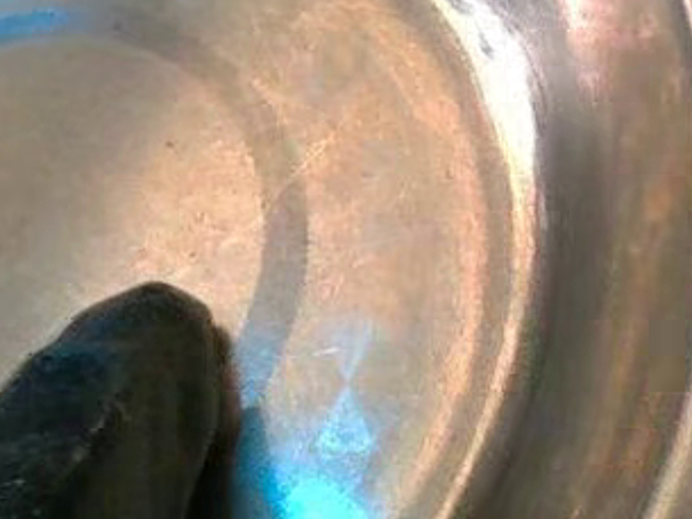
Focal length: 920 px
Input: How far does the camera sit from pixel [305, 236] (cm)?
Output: Close to 11.8 cm.
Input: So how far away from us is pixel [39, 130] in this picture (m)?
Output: It's 0.131 m away.
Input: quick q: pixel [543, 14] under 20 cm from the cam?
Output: yes
